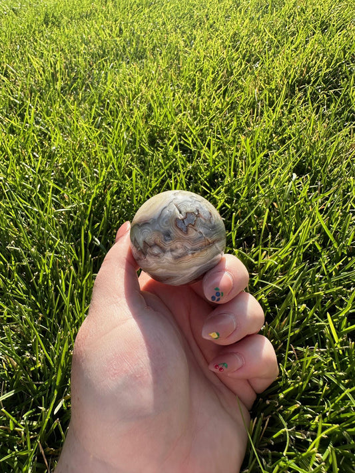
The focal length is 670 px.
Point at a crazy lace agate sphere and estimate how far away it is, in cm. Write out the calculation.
Pixel: (177, 237)
Opposite edges: (131, 248), (224, 225)
Size in the image = sqrt((224 - 131)^2 + (248 - 225)^2) = 96 px
Real size ≈ 4.3 cm
Depth = focal length * real size / size in the image = 670 * 4.3 / 96 = 30.0 cm
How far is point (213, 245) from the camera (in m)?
0.307
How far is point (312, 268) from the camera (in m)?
0.348
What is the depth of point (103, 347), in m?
0.300
